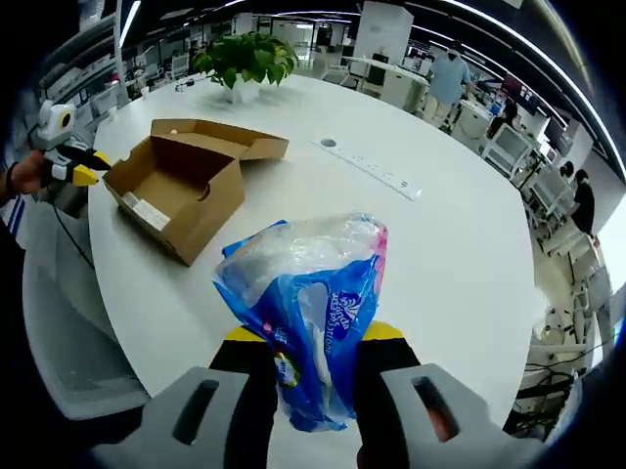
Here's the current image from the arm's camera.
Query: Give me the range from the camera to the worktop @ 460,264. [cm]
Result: The camera is 31.4 centimeters from the worktop @ 460,264.
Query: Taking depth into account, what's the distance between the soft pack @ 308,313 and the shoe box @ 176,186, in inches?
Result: Around 16.3 inches, point to point.
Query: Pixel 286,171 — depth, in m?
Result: Pixel 286,171 sits about 0.404 meters away.
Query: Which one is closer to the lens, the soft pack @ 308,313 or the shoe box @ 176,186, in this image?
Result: The soft pack.
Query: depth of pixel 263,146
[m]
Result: That's 0.314 meters.
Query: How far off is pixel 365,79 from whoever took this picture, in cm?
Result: Depth: 346.3 centimeters.
